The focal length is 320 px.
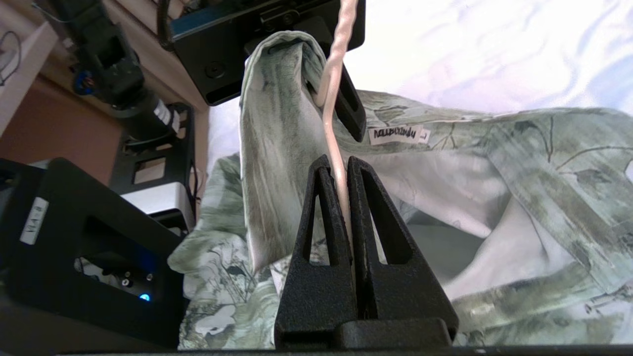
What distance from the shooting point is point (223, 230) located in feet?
1.257

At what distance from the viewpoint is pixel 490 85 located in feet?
1.246

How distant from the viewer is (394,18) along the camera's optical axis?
510 millimetres

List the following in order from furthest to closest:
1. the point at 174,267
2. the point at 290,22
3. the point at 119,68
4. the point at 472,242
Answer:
the point at 119,68
the point at 174,267
the point at 472,242
the point at 290,22

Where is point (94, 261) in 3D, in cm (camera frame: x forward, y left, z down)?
(41.8, 29.5, 10.9)

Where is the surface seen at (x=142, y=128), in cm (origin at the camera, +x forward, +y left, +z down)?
(56.8, 31.3, -9.0)

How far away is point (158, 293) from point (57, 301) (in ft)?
0.459

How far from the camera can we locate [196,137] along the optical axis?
0.646 meters

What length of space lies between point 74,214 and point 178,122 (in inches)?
14.21

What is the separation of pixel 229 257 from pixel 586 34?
1.587ft

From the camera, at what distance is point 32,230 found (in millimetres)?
247

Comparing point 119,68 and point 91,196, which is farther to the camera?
point 119,68

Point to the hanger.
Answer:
(331,99)

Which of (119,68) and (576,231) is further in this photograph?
(119,68)

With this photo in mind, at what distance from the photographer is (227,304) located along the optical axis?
1.187ft

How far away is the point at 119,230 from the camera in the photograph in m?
0.343

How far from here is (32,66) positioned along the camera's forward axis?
1.045m

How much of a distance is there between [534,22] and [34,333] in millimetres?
609
